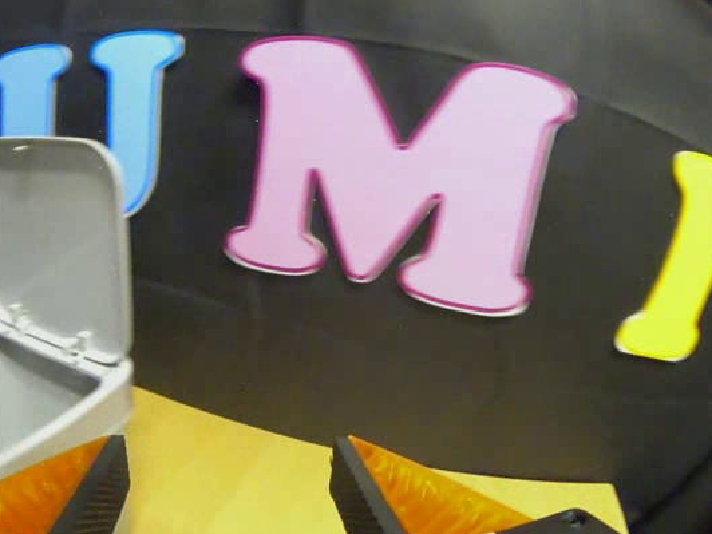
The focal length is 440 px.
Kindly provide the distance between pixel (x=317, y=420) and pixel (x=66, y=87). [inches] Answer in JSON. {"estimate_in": 26}
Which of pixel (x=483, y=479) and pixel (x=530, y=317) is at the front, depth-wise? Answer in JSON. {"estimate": "pixel (x=530, y=317)"}
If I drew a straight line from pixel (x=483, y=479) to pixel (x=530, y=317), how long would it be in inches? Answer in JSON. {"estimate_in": 13}
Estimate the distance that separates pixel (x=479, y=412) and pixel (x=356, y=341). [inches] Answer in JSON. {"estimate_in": 9}
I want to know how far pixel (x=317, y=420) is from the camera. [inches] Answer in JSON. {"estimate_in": 24}
